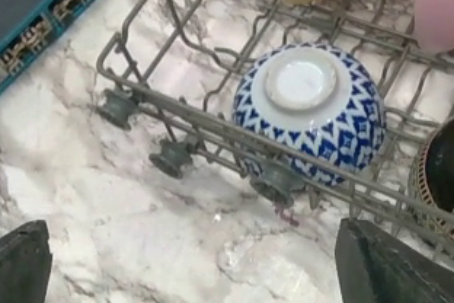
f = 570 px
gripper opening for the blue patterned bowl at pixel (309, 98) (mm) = 105
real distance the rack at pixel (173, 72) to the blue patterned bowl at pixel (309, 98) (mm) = 158
